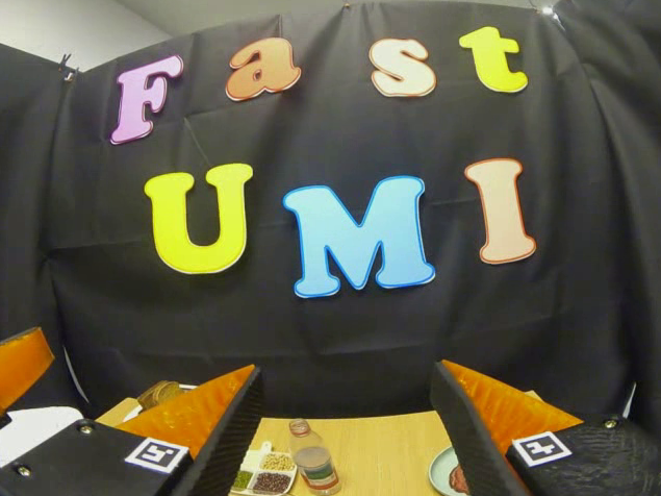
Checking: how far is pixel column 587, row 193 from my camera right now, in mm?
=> 716 millimeters.
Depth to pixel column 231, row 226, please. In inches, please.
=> 32.4 inches.
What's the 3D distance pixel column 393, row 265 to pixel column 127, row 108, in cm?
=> 96.4 centimeters.
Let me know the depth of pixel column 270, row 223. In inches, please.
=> 32.5 inches.
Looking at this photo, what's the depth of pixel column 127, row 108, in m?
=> 0.840 meters.
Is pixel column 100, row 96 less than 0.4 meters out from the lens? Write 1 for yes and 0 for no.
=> 0
